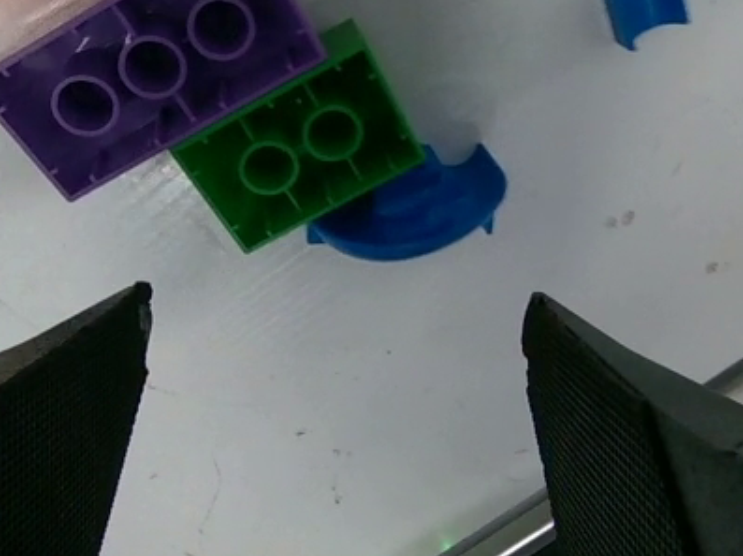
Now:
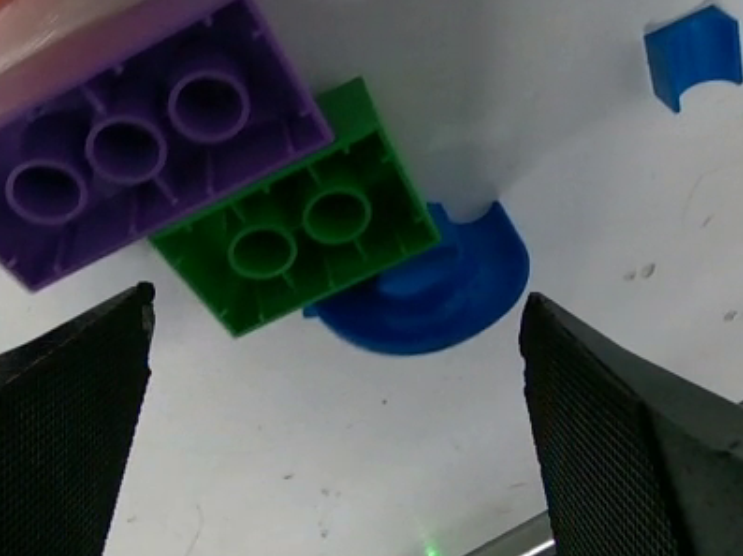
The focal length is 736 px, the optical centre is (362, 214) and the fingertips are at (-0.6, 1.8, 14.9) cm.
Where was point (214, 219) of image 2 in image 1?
[226, 133]
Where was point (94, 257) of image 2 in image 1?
[125, 167]
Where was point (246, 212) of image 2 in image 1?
[253, 129]
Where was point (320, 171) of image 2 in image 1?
[317, 90]
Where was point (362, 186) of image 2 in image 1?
[354, 106]
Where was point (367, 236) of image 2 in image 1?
[360, 155]
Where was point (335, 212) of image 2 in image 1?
[331, 131]
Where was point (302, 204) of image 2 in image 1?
[301, 122]
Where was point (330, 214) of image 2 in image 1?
[327, 133]
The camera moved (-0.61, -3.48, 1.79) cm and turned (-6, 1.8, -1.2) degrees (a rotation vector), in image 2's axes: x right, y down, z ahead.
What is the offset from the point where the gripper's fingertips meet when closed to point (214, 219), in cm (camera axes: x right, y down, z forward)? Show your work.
Same point in image 1: (226, 133)
Lens distortion: small
With the camera's turn undone = (226, 133) rotated by (6, -1.8, 1.2) degrees = (202, 50)
Parallax in y = 50 − 219 = -169 px
Pixels from centre = 50 − 214 = -164 px
Depth = (focal length × move down − pixels from centre × move ahead) ÷ parallax = (736 × (-3.48) − (-164) × 1.79) ÷ (-169) = (-2561.28 − (-293.56)) ÷ (-169) = -2267.72 ÷ (-169) = 13.4 cm
Right of the camera = (x − centre x) × depth ÷ focal length = (214 − 362) × 13.4 ÷ 736 = -2.7 cm
Down from the camera = (y − centre y) × depth ÷ focal length = (219 − 214) × 13.4 ÷ 736 = 0.1 cm
Offset = (right, down, depth) − fingertips = (-2.7, 0.1, 13.4) − (-0.6, 1.8, 14.9) = (-2.1, -1.7, -1.5) cm
Is that point where the fingertips would close? no
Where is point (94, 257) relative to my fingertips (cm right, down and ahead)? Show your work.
Same point in image 1: (125, 167)
Lens distortion: small
With the camera's turn undone = (125, 167) rotated by (6, -1.8, 1.2) degrees = (98, 83)
Parallax in y = 83 − 257 = -174 px
Pixels from centre = 83 − 214 = -131 px
Depth = (focal length × move down − pixels from centre × move ahead) ÷ parallax = (736 × (-3.48) − (-131) × 1.79) ÷ (-174) = (-2561.28 − (-234.49)) ÷ (-174) = -2326.79 ÷ (-174) = 13.4 cm
Right of the camera = (x − centre x) × depth ÷ focal length = (94 − 362) × 13.4 ÷ 736 = -4.9 cm
Down from the camera = (y − centre y) × depth ÷ focal length = (257 − 214) × 13.4 ÷ 736 = 0.8 cm
Offset = (right, down, depth) − fingertips = (-4.9, 0.8, 13.4) − (-0.6, 1.8, 14.9) = (-4.3, -1.0, -1.5) cm
Is that point where the fingertips would close? maybe
